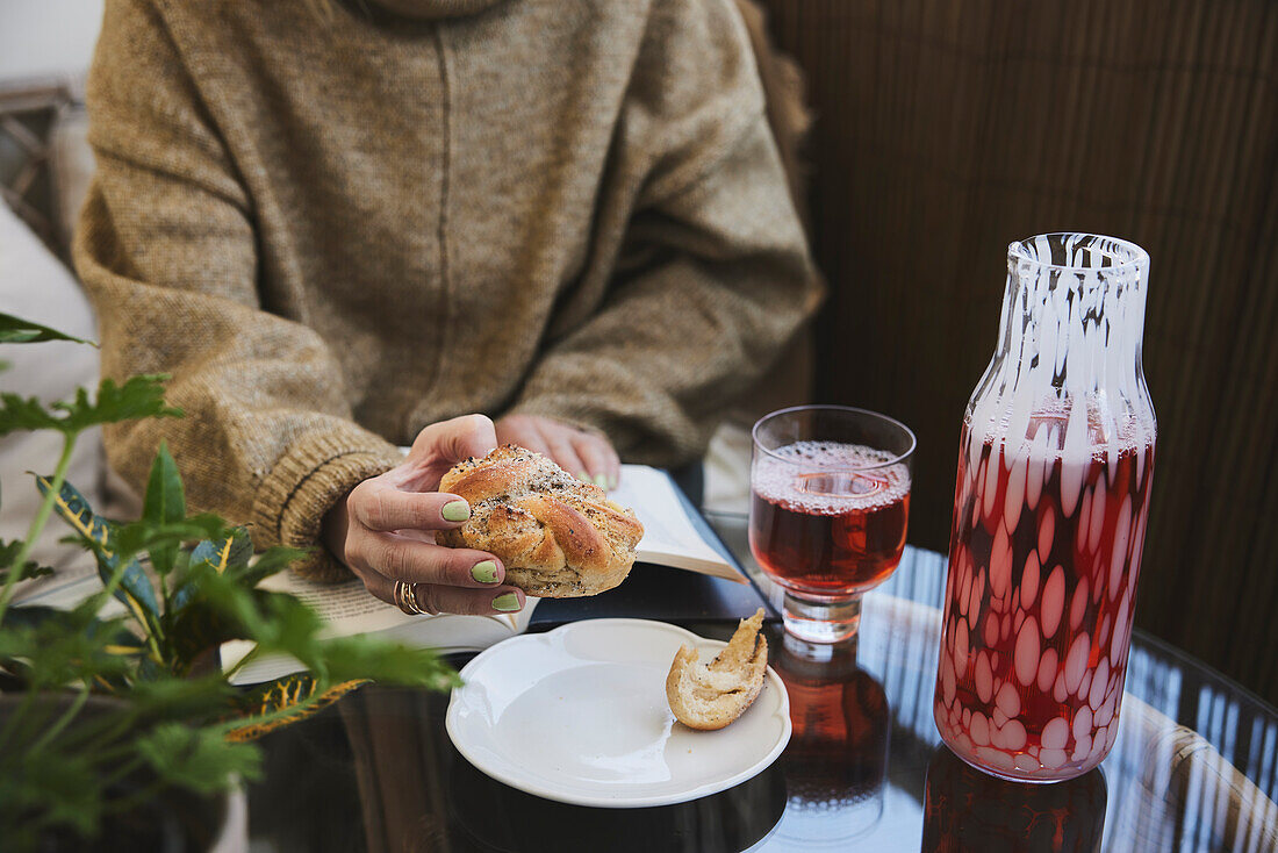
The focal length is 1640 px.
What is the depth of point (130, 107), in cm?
109.1
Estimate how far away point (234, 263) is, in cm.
110.0
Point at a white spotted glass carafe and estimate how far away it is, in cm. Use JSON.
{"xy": [1048, 514], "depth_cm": 70.3}
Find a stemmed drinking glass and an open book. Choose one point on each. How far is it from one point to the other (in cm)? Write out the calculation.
Stemmed drinking glass: at (830, 510), depth ~ 82.0 cm
Open book: at (489, 631), depth ~ 85.7 cm
Gap in the image plane ~ 18.5 cm
Depth gap = 85.7 - 82.0 = 3.7 cm
Straight-line distance = sqrt(gap in the image plane**2 + depth gap**2) = sqrt(18.5**2 + 3.7**2) = 18.9 cm
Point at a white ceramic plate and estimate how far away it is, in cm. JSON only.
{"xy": [605, 719], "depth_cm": 78.6}
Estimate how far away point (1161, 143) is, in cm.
114.9
